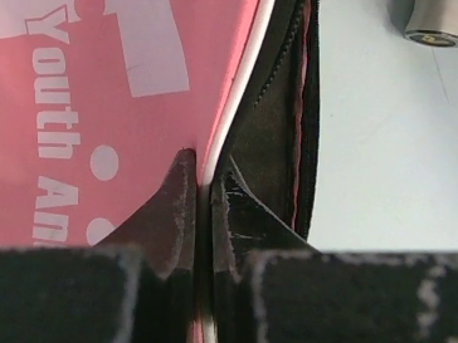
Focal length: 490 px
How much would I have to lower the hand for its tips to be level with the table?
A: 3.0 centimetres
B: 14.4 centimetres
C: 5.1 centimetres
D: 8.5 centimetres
D: 8.5 centimetres
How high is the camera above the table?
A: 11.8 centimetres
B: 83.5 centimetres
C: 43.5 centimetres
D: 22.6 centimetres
D: 22.6 centimetres
